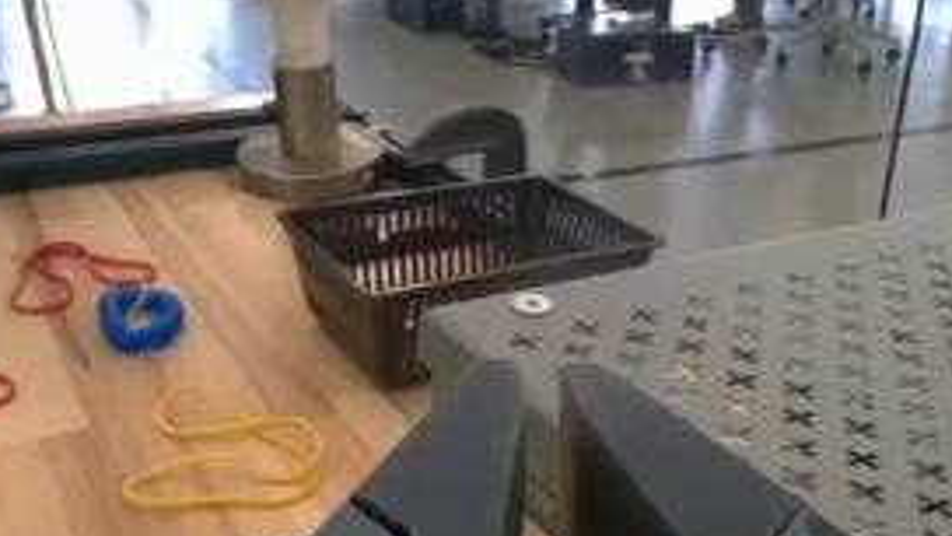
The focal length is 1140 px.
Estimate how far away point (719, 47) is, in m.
4.90
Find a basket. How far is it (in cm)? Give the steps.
Pixel: (400, 253)
Edges: (308, 304), (653, 249)
Size in the image = √((653 - 308)² + (304 - 249)²) = 349 px
True size ≈ 16.7 cm
Depth = focal length × true size / size in the image = 1140 × 16.7 / 349 = 54.6 cm
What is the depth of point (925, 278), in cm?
27.6
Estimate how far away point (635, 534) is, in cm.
8.2
